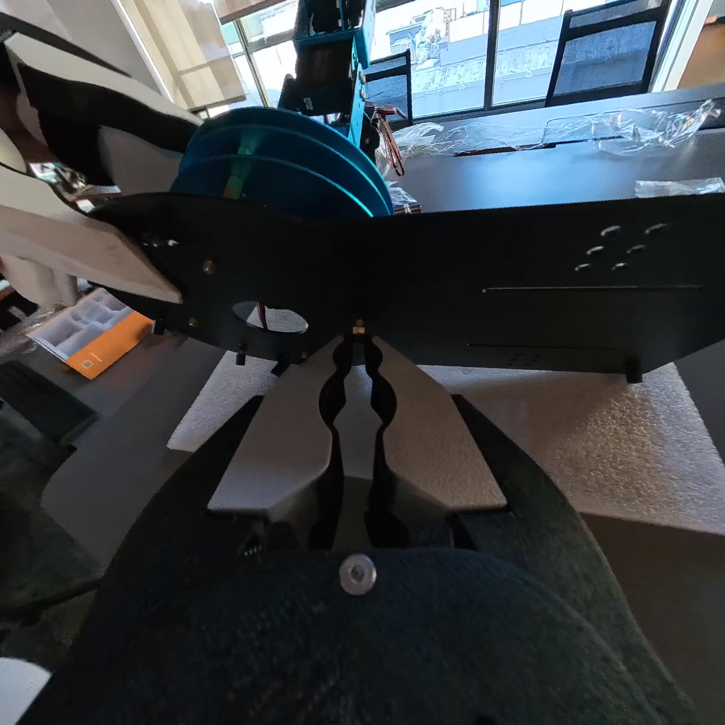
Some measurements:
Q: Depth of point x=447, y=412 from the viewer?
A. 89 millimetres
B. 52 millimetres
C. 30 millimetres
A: A
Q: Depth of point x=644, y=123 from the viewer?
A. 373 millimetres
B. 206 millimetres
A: A
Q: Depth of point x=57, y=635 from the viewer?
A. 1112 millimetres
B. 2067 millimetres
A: A
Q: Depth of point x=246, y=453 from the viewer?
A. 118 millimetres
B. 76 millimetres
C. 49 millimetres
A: B
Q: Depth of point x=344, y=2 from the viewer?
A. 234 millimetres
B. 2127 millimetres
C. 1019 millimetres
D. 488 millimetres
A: A
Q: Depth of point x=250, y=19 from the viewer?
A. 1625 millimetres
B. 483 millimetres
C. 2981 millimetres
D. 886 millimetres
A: C
